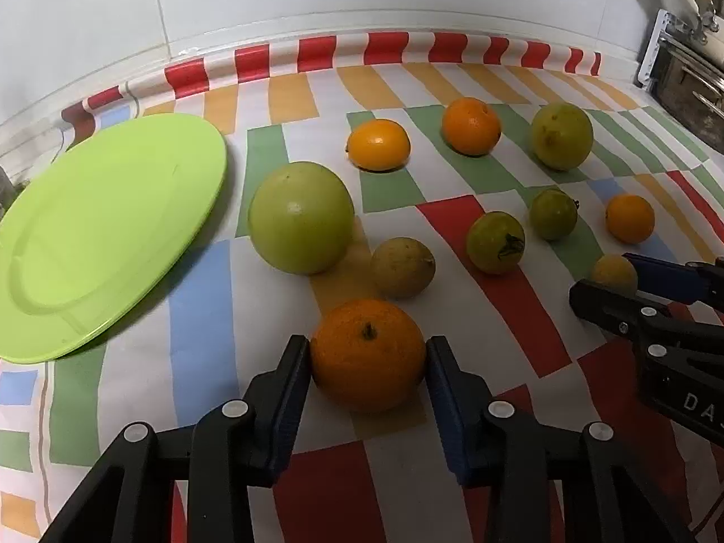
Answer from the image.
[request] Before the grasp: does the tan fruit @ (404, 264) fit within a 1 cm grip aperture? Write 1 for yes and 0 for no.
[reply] 0
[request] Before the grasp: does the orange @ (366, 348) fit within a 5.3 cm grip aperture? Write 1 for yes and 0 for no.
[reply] 1
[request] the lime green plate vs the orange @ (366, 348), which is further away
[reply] The lime green plate.
